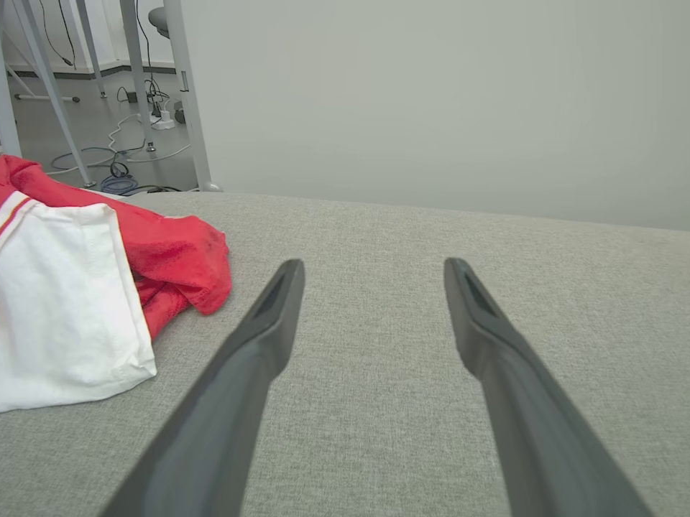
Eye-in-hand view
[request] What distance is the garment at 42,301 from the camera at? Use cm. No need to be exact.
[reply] 22
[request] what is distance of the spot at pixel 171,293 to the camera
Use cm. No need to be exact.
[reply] 27
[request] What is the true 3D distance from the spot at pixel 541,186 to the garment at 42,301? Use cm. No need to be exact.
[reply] 73
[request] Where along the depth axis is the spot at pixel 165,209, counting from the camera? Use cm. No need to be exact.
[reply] 42
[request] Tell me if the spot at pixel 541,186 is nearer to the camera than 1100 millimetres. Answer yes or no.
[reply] yes
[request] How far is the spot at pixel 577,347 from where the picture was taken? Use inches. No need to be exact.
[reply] 10
